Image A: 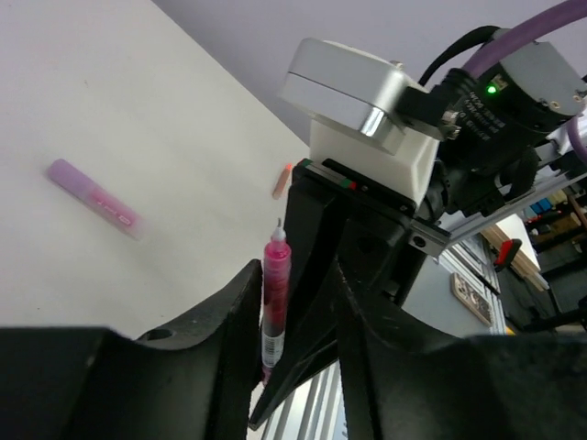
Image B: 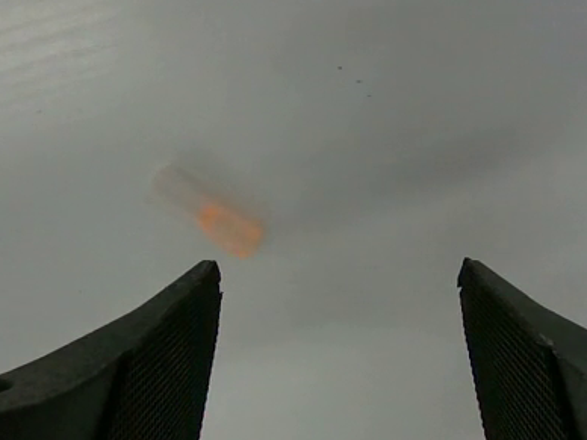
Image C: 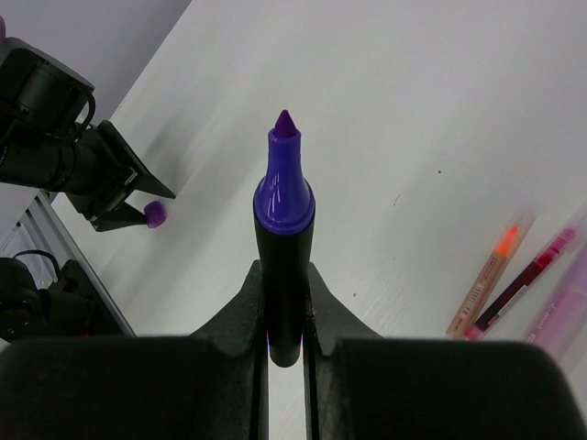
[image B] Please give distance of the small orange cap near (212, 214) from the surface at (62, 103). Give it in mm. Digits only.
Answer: 58
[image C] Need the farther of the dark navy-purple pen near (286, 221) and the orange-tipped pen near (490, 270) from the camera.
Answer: orange-tipped pen
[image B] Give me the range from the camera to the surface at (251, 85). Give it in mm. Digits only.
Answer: 184
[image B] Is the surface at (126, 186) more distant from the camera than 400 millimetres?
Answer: no
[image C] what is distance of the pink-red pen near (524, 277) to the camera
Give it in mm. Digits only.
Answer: 267
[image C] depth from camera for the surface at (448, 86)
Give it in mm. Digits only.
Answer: 349
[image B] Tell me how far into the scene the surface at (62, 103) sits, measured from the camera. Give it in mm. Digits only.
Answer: 180
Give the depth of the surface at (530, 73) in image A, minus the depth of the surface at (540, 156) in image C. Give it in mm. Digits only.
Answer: -131
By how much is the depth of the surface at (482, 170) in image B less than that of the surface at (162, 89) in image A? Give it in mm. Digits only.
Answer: 351
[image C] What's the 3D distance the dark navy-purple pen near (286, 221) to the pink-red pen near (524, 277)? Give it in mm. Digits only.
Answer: 256
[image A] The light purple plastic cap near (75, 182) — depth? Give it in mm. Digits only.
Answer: 378
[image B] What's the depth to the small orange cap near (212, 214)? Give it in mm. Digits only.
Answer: 206
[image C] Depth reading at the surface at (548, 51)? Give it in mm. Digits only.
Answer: 315
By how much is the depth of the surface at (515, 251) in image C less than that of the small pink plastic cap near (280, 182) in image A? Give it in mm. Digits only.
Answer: 349
